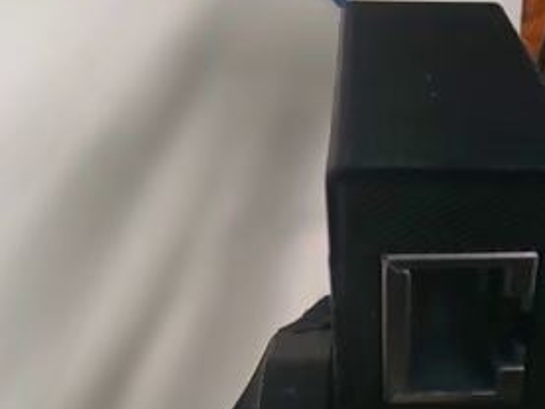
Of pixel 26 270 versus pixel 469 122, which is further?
pixel 26 270

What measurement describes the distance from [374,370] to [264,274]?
16.9 centimetres

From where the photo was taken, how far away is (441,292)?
65 millimetres

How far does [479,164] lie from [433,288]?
1.1 centimetres

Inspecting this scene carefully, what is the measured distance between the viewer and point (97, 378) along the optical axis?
18.8 centimetres

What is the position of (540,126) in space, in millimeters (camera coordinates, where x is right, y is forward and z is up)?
(24, 68, 7)

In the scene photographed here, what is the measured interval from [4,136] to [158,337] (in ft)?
0.259

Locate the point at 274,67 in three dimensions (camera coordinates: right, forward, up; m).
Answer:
(0.002, 0.322, 0.055)

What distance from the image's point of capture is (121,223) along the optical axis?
228 millimetres

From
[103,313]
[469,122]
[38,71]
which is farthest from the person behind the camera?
[38,71]

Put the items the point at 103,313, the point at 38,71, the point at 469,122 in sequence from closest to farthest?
the point at 469,122, the point at 103,313, the point at 38,71

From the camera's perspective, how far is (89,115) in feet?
0.846

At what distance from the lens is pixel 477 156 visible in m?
0.063

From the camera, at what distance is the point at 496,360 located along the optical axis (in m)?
0.066

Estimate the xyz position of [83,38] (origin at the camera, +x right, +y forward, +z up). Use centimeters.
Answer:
(-6.5, 28.6, 5.8)

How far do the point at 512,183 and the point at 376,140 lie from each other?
0.041 feet

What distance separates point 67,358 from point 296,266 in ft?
0.261

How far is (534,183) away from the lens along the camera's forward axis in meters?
0.061

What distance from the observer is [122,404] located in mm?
186

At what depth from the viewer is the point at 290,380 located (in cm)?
7.7

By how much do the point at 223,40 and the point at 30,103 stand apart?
0.096 meters

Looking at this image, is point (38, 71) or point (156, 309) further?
point (38, 71)
